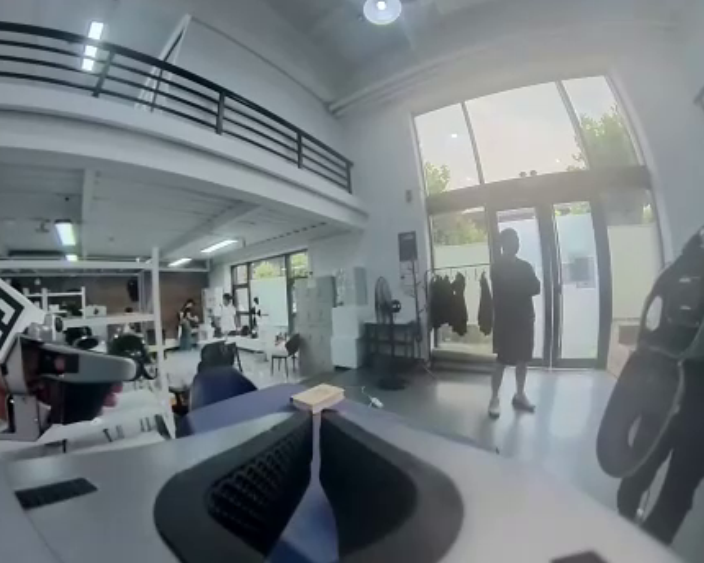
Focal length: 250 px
Operator: Estimate how far from the lens pixel 369,341 is.
Robot: 4.05 metres
Operator: Distance of pixel 475,310 from camera < 2 metres? (yes/no)
Robot: no
Operator: distance pixel 506,143 and pixel 120,177
Robot: 5.20 metres
Operator: How far back from the lens is pixel 120,177?
Robot: 1.82 metres
Operator: does pixel 287,256 sit further than 10 metres away from the lens
(yes/no)
Robot: no
Operator: Please report the distance between the lens and pixel 275,133.
Robot: 3.01 metres
Operator: What's the front-to-back distance from pixel 519,423 to pixel 506,143, relative to the camera?
Robot: 1.42 metres
